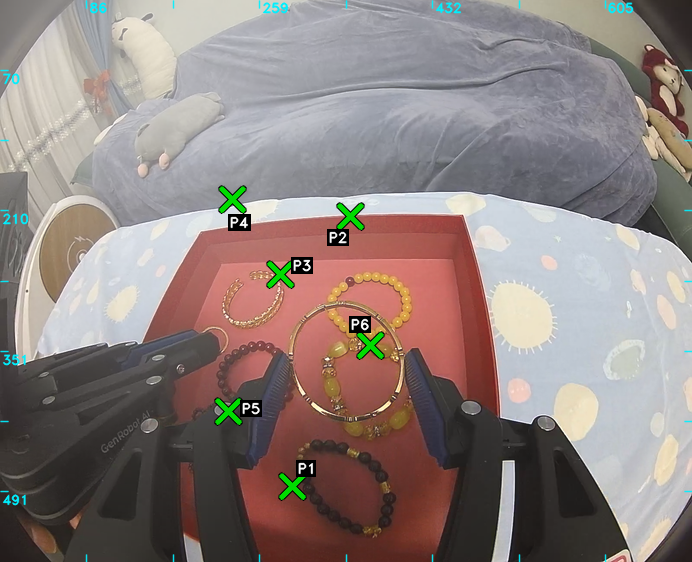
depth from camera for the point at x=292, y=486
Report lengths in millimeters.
136 millimetres
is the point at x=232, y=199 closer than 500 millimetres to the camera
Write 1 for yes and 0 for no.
0
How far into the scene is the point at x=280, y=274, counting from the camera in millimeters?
243 millimetres
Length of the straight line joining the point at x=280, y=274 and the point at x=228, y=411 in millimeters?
180 millimetres
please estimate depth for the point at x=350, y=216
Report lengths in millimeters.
204 millimetres
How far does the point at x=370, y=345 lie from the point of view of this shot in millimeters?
187 millimetres
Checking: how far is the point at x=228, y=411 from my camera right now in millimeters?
73 millimetres
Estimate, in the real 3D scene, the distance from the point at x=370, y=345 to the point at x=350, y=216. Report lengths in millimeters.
99 millimetres
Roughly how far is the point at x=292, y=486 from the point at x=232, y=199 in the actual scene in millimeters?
814 millimetres
